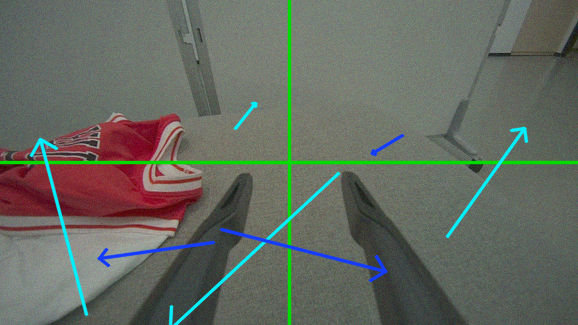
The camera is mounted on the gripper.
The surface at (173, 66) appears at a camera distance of 65.2 cm.
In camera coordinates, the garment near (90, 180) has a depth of 18.3 cm.
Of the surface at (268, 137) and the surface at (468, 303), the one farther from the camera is the surface at (268, 137).
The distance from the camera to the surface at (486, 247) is 20.6 cm.
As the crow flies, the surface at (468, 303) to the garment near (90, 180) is 32.6 cm.
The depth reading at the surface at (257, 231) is 21.8 cm.
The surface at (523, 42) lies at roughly 280.5 cm from the camera.
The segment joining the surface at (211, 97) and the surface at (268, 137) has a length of 47.1 cm.
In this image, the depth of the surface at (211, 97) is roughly 73.8 cm.
